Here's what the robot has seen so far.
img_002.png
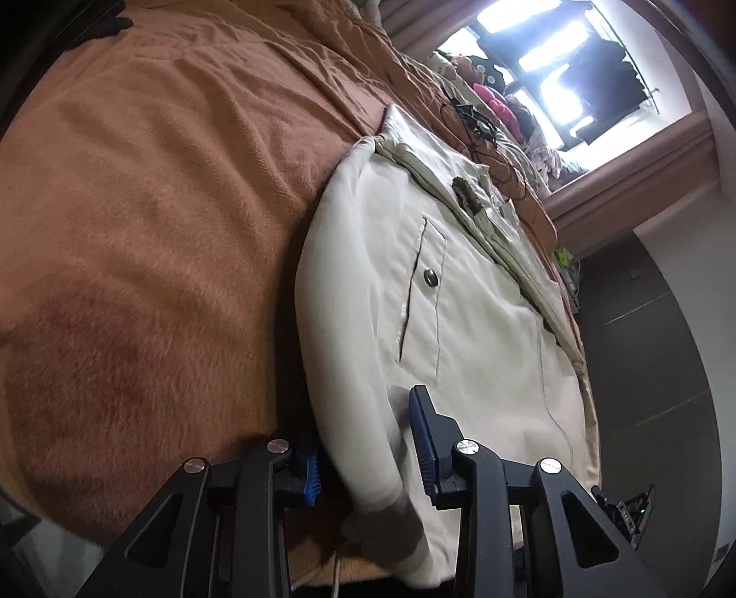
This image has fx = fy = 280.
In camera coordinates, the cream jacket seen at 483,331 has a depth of 226 millimetres.
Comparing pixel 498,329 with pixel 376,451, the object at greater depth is pixel 498,329.
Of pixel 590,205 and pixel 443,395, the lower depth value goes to pixel 443,395.
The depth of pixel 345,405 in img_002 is 89 millimetres.
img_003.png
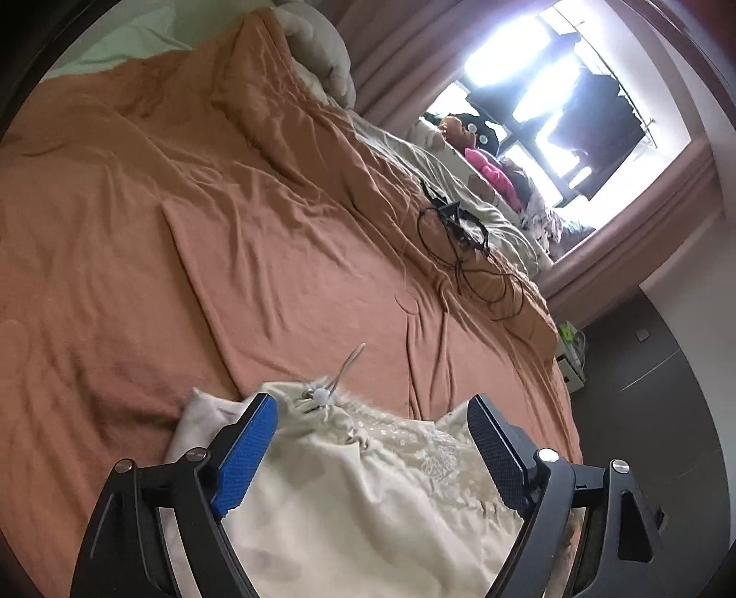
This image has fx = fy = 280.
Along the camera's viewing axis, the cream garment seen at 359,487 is 219 millimetres out.
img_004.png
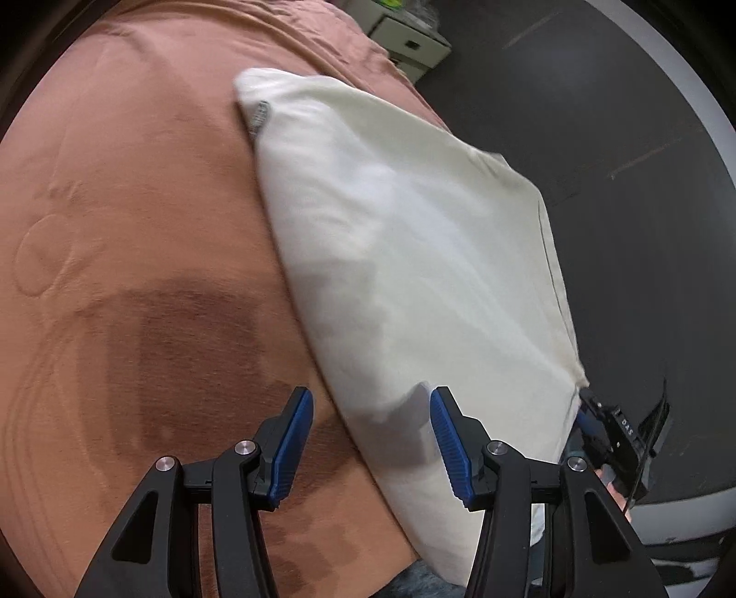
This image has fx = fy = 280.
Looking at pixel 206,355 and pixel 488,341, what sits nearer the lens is pixel 206,355.
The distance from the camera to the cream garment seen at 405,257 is 139 millimetres.
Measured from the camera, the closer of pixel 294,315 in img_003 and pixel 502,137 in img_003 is pixel 294,315 in img_003.
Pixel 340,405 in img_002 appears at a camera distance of 88 millimetres.
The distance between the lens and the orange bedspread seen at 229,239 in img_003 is 309 millimetres.
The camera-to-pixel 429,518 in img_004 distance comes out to 127 millimetres.
